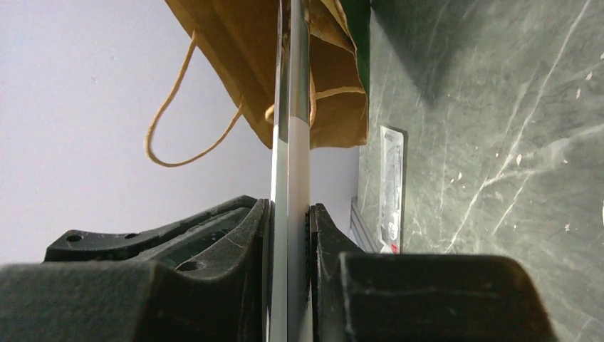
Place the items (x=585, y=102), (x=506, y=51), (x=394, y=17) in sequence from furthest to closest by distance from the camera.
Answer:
(x=394, y=17) > (x=506, y=51) > (x=585, y=102)

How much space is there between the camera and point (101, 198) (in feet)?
1.92

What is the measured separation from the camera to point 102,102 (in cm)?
52.3

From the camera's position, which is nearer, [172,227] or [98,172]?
[172,227]

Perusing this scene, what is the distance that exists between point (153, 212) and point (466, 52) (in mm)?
592

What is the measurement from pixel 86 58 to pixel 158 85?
0.12m

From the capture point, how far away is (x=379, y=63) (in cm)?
44.6

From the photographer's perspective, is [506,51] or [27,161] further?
[27,161]

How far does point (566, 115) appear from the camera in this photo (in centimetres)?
16.2

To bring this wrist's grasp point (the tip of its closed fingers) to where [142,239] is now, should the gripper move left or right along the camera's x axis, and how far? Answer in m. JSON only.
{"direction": "left", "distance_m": 0.089}

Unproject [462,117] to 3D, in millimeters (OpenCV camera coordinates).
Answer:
(128, -43, 254)

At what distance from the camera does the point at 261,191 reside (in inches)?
24.32

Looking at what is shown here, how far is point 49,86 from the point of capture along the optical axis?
50.5cm

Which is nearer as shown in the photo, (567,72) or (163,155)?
(567,72)

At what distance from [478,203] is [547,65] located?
110mm

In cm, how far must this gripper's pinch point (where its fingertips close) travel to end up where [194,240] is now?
5.5

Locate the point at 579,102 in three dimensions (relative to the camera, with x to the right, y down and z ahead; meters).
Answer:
(0.138, -0.034, 0.155)

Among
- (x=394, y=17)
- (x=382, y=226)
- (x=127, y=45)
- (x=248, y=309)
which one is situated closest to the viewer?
(x=248, y=309)

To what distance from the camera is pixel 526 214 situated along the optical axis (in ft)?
0.63

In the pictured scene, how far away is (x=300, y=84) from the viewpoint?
0.492ft

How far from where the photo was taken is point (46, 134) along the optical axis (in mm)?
531

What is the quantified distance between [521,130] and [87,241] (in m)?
0.27

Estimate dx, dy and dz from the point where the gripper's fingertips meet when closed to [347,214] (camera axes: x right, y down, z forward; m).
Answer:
(0.095, 0.080, 0.533)

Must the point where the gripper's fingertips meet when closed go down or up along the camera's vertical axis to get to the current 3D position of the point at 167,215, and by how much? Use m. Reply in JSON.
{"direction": "down", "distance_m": 0.073}

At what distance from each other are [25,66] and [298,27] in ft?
1.84

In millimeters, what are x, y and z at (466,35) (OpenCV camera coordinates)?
(125, -105, 242)

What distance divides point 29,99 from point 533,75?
0.68 m
